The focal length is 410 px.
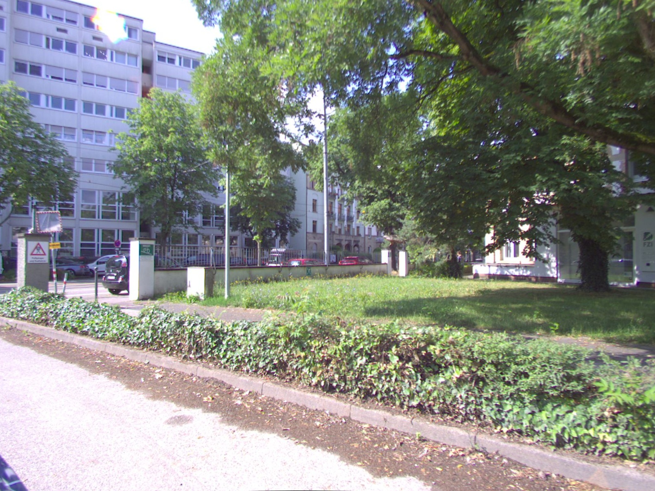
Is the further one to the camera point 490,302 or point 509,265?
point 509,265

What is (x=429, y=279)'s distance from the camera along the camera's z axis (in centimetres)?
2224

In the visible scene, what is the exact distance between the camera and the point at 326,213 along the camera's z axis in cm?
6872

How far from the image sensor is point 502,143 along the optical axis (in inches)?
446

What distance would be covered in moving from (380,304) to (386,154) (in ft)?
11.6

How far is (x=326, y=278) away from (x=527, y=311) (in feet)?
39.7

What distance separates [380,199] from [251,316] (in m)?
26.4

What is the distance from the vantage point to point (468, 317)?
772cm

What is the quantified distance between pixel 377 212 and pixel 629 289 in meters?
18.8

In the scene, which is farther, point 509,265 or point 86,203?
point 86,203

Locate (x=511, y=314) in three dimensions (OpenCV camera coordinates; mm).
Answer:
(3691, 1361, 8471)

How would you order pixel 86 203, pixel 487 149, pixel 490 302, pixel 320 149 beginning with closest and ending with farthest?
pixel 320 149
pixel 490 302
pixel 487 149
pixel 86 203

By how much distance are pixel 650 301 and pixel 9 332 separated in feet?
46.3

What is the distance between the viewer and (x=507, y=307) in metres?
9.51

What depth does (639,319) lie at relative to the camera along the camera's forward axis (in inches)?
299

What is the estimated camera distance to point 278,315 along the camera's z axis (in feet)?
31.0

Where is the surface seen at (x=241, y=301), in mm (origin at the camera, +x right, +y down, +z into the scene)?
(-2401, 1517, 11273)

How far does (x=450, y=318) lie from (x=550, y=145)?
519 cm

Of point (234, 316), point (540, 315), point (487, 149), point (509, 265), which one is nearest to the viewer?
point (540, 315)

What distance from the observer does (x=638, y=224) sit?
10987mm

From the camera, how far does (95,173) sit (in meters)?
38.5

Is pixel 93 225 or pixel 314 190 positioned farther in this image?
pixel 314 190

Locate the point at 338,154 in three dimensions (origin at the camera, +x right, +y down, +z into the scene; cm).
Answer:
(14, -121, 560)
